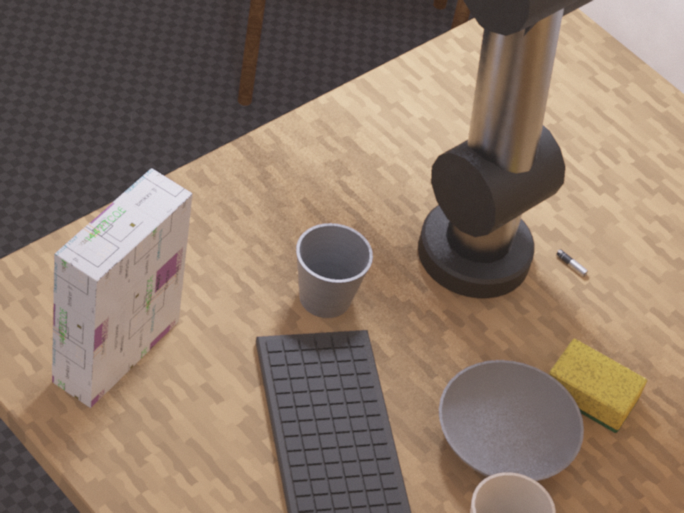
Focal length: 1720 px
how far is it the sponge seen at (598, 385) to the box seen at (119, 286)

About 56 cm, straight-line.

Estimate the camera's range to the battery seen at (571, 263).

About 209 cm.

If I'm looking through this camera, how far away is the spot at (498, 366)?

I'd estimate 194 cm.

